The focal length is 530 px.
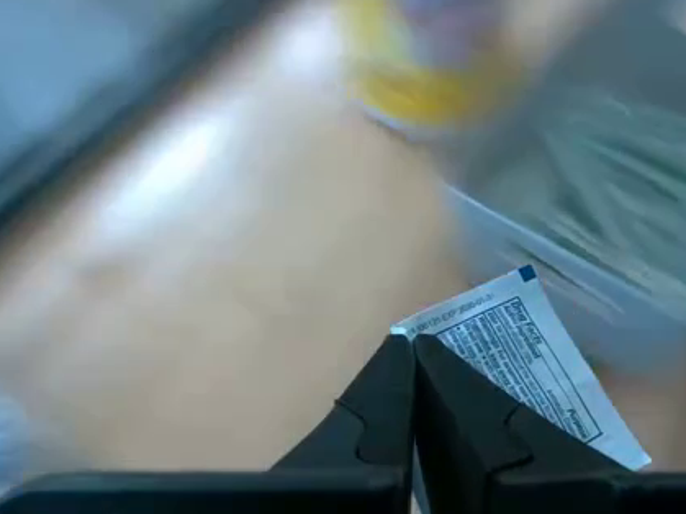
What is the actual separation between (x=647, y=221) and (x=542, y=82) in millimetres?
103

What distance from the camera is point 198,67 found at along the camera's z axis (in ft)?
1.366

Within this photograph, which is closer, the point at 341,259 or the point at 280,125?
the point at 341,259

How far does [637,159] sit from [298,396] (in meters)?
0.238

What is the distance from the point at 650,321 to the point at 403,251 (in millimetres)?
132

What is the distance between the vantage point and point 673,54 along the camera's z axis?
30.5 cm

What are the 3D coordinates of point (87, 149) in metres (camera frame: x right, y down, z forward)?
(-0.180, -0.075, 0.384)

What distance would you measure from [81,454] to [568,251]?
272 mm

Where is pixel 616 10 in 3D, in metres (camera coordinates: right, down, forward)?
(0.161, -0.145, 0.307)

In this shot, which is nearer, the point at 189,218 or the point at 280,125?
the point at 189,218

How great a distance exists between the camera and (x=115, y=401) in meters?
0.281

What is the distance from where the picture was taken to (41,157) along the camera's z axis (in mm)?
374

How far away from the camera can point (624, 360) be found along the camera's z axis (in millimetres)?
242

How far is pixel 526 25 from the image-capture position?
39.3 centimetres

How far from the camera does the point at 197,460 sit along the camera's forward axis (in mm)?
259

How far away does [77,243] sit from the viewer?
34.0 centimetres
